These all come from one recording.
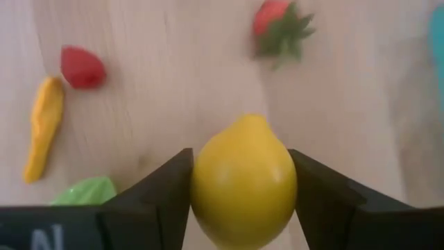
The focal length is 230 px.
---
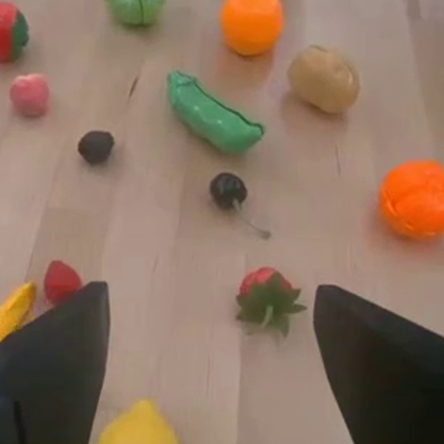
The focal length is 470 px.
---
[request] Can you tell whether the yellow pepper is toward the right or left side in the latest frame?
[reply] Left.
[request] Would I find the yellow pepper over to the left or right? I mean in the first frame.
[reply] Left.
